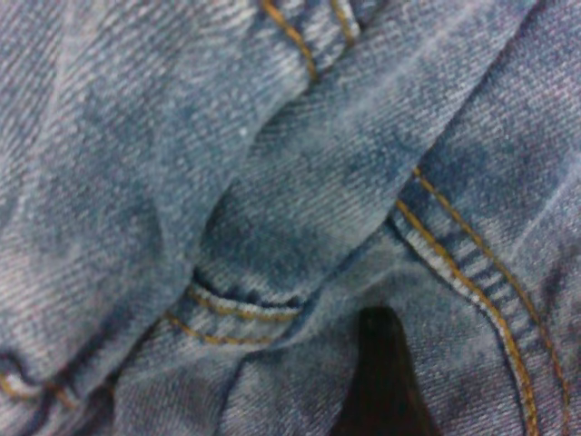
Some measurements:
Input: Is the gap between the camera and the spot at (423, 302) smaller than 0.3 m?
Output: yep
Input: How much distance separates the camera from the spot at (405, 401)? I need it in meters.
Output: The spot at (405, 401) sits about 0.087 m away.
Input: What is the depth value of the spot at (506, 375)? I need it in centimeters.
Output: Depth: 12.4 cm.
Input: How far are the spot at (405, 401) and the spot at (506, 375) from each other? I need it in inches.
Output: Roughly 1.9 in.
